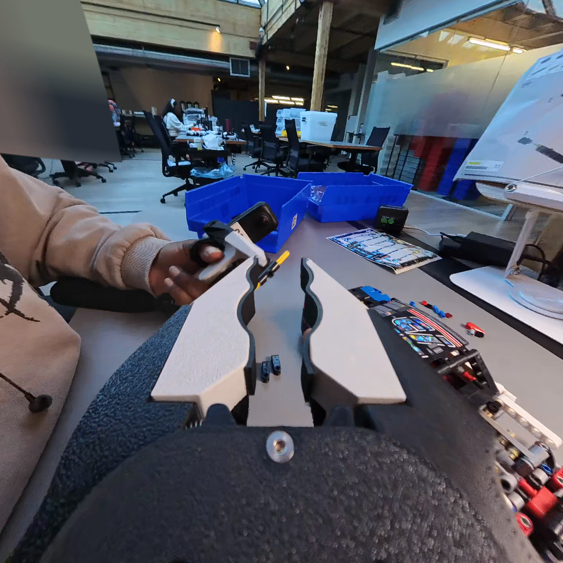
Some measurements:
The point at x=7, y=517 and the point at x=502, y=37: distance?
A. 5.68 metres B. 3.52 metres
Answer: A. 5.68 metres
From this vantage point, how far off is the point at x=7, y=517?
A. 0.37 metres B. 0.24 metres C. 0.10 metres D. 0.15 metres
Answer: D. 0.15 metres
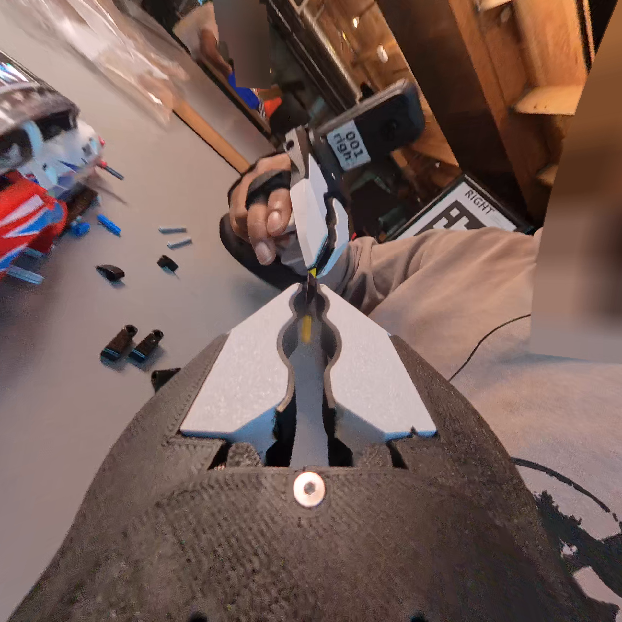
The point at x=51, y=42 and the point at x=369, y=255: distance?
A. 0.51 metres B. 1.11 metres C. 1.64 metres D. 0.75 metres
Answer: A. 0.51 metres
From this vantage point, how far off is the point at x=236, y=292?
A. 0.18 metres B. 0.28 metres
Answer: B. 0.28 metres
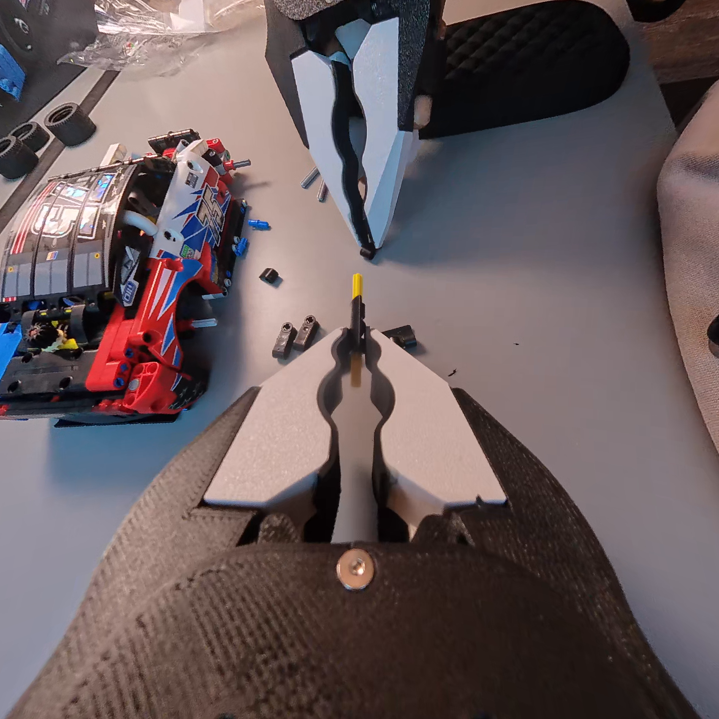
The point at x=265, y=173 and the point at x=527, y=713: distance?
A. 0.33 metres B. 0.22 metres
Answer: A. 0.33 metres
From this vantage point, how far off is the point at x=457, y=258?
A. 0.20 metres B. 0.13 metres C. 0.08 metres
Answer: A. 0.20 metres
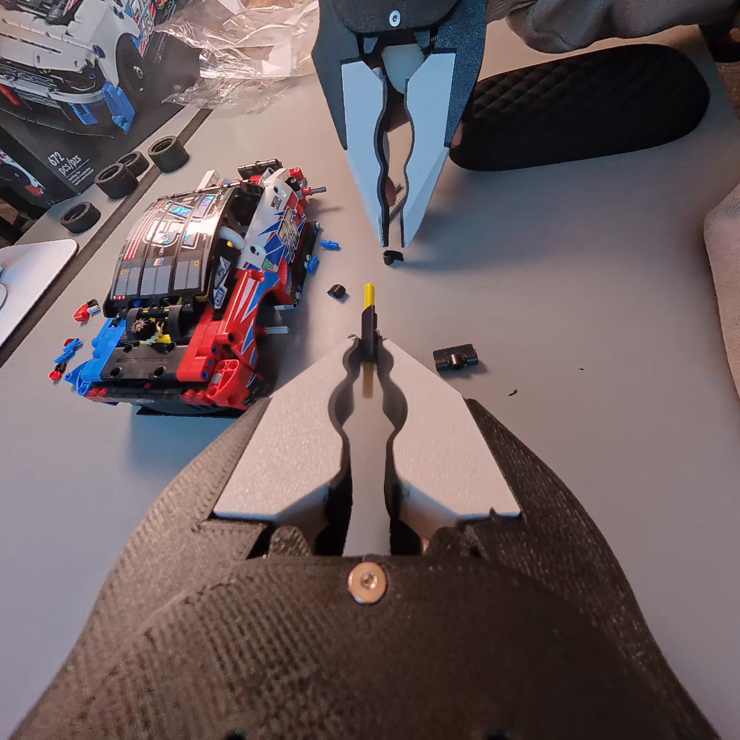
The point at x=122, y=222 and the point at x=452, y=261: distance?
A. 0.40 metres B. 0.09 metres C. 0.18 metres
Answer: A. 0.40 metres
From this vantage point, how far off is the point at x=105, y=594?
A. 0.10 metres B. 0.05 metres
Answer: B. 0.05 metres
